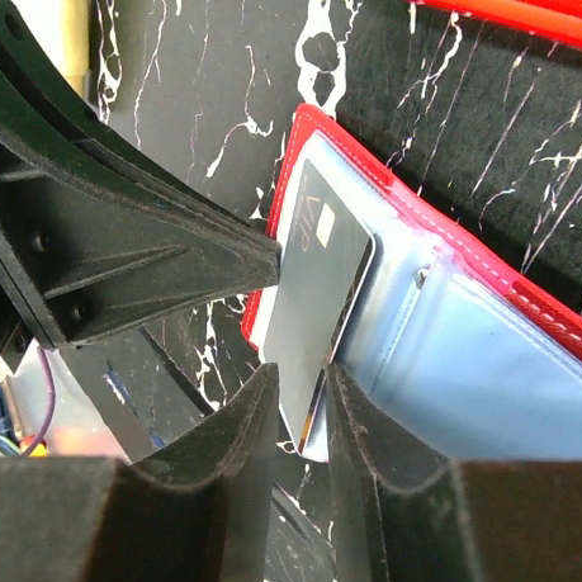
1. what's the forward distance to the dark grey card from the fingertips along the gripper's pointing direction
(in centimetres)
~2.7 cm
2. Please report the left/right offset of the card holder at (455, 345) from the gripper. (in centimetres)
3.5 cm right
3. Which direction and how far sideways to align the fingertips with the dark grey card? (in centimetres)
0.8 cm right
